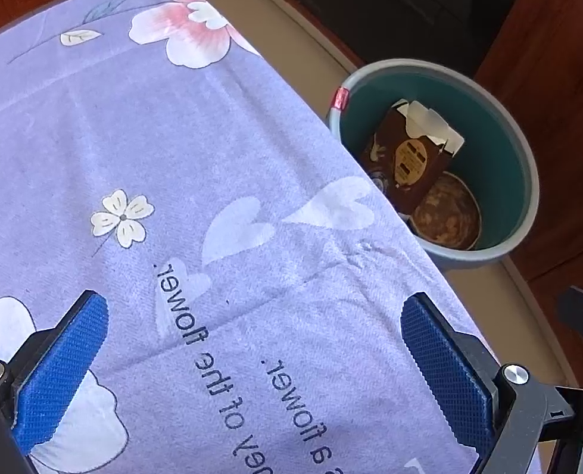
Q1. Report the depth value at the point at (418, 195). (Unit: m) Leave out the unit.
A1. 0.378

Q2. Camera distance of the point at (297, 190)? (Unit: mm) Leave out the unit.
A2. 230

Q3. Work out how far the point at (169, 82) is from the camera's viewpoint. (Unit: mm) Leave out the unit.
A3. 255

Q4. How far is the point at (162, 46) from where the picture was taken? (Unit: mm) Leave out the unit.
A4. 270

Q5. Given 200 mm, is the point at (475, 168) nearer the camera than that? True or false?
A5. False

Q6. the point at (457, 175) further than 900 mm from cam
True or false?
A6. False

